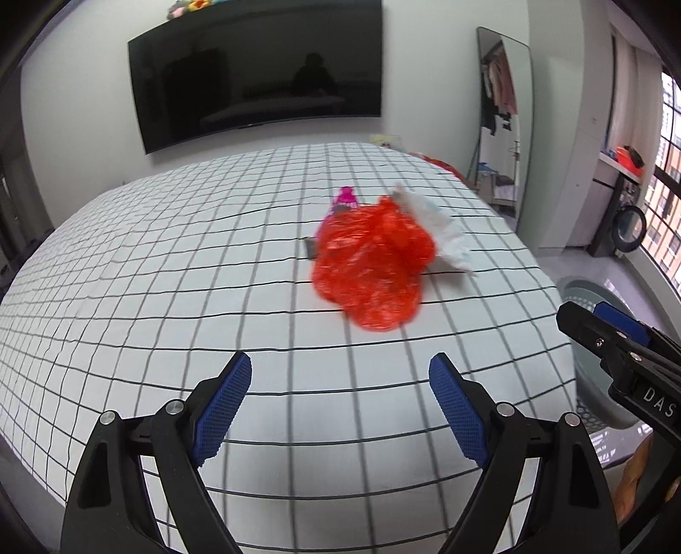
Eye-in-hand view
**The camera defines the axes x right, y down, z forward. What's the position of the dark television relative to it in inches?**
-8.4, -42.1, 39.0

